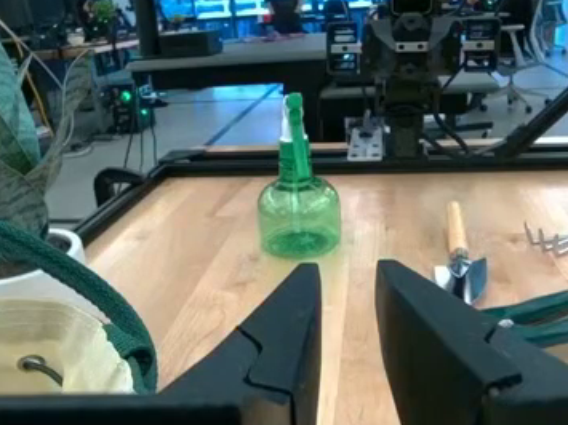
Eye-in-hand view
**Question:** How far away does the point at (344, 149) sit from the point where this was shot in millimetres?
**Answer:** 821 mm

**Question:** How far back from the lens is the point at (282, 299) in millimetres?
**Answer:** 86 mm

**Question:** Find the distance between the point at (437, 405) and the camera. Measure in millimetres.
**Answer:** 72 mm

